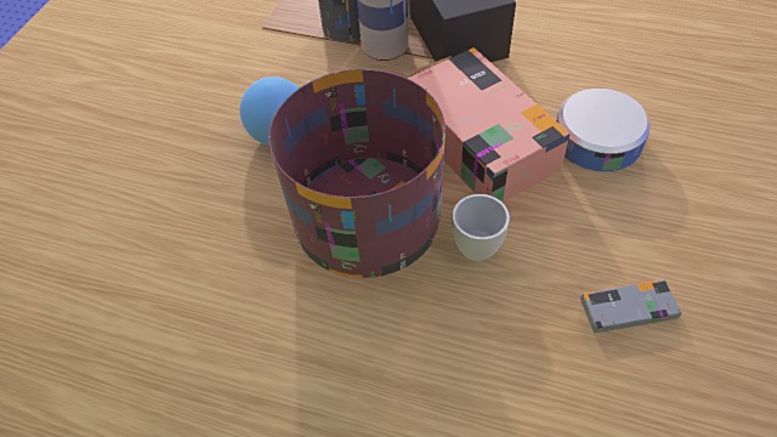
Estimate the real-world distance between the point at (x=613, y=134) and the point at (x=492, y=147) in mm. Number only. 119
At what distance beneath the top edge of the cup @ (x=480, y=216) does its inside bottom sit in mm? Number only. 41
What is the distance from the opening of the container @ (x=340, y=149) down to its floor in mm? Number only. 110
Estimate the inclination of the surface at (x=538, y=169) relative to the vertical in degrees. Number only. 0
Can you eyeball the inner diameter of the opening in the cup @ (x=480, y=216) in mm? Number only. 42
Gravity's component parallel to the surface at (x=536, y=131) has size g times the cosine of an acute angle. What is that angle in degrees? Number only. 90
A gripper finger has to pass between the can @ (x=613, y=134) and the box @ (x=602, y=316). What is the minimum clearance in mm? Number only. 123
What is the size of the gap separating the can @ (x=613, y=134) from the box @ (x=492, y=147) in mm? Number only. 11
